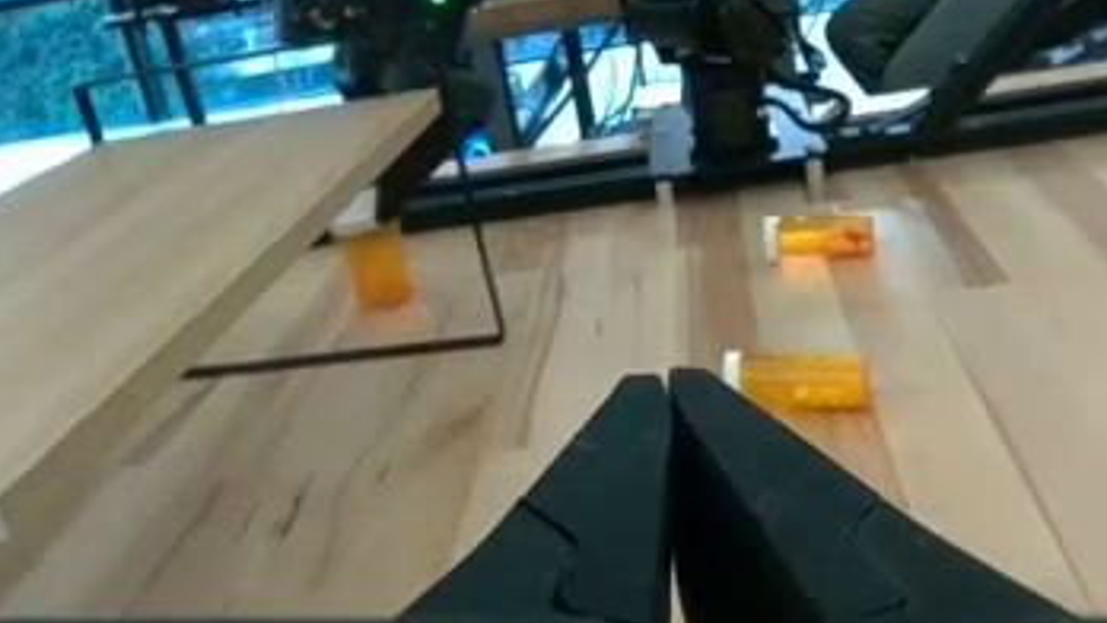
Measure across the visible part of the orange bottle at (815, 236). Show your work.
True size ≈ 6.2 cm
Edge pixels: (764, 238), (872, 234)
Size in the image = √((872 − 764)² + (238 − 234)²) = 108 px
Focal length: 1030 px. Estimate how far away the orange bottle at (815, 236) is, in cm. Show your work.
Distance = focal length × true size / size in the image = 1030 × 6.2 / 108 = 59.1 cm
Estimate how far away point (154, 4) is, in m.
4.300
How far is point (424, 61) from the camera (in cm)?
56.7
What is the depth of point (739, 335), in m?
0.538
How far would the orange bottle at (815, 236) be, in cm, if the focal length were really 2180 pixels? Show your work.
Distance = focal length × true size / size in the image = 2180 × 6.2 / 108 = 125.1 cm
